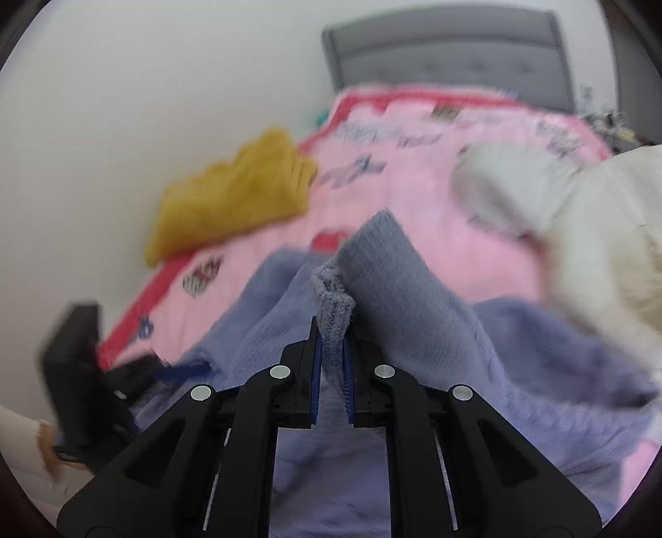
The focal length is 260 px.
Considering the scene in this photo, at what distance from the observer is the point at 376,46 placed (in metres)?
1.133

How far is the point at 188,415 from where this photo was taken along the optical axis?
5.4 cm

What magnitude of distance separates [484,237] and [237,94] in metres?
1.097

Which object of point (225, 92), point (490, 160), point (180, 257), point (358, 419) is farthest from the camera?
point (225, 92)

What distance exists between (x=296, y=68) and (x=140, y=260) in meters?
1.276

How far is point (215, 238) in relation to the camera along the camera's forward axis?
56.3 cm

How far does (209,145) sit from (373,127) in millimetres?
694

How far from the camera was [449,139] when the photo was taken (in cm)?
70.9

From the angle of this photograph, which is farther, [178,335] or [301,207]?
[301,207]

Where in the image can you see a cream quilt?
(587, 232)

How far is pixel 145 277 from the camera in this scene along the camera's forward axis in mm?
717

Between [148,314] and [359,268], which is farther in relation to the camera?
[148,314]

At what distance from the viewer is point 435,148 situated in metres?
0.680

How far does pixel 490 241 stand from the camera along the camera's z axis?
361 mm

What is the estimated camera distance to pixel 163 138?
0.682 metres

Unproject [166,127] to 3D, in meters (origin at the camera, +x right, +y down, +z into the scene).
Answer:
(-0.579, -0.485, 0.681)

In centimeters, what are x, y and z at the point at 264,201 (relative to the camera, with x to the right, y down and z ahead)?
(-14.0, -13.2, 53.2)

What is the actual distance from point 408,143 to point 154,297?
0.901 metres
